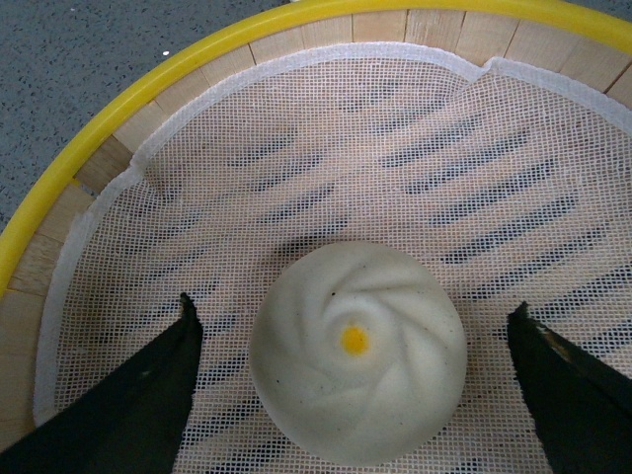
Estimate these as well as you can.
**Question:** Verify: TCP axis passes within 1 inch of the steamer basket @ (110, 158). Reply YES or NO.
**Answer:** NO

**Question:** Report the depth value at the steamer basket.
**Answer:** 4.8 inches

**Question:** Distance between end-effector fingertips and the bun?
**Answer:** 0.6 inches

